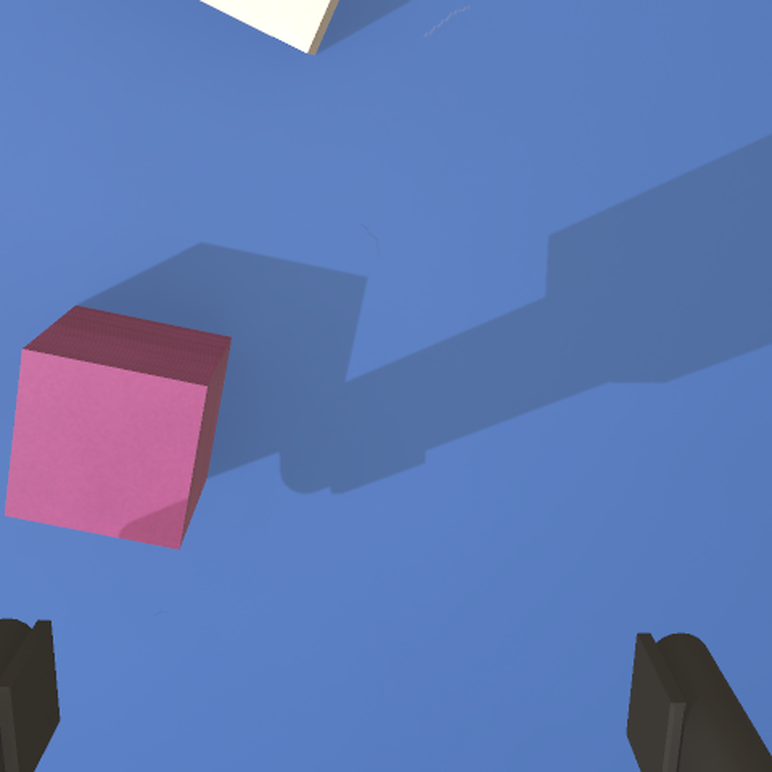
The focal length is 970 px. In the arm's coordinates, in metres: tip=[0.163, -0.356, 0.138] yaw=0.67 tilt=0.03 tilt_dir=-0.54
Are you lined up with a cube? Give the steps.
Cube: pixel (116, 425)
Spot straight below the gripper: (347, 528)
Error right in the image ≈ -0.037 m
Error up in the image ≈ 0.033 m
Image right, in the arm's axes = (cos(yaw), sin(yaw)) = (cos(0.67), sin(0.67)) = (0.784, 0.621)
Image up, in the arm's axes = (-sin(yaw), cos(yaw)) = (-0.621, 0.784)
Move = error right · image right + error up · image up = -0.037 · (0.784, 0.621) + 0.033 · (-0.621, 0.784) = (-0.050, 0.003) m
New position = tip + move = (0.163, -0.356) + (-0.050, 0.003) = (0.113, -0.353) m
Length of the move = √((-0.050)² + 0.003²) = 0.050 m
Lined up (within 0.02 m)? 0.050 ≥ 0.02, so no
